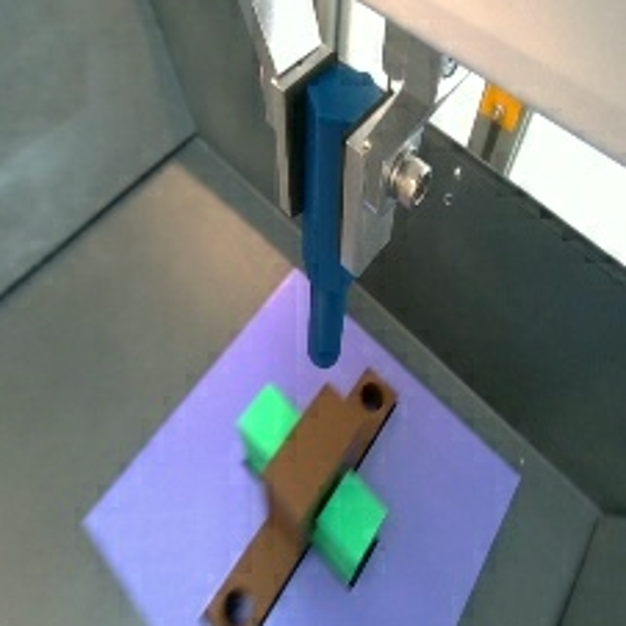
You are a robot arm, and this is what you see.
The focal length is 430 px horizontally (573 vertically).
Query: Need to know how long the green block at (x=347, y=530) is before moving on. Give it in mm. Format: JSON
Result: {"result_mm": 50}
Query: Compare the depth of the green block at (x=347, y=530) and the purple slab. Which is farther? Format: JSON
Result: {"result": "purple slab"}
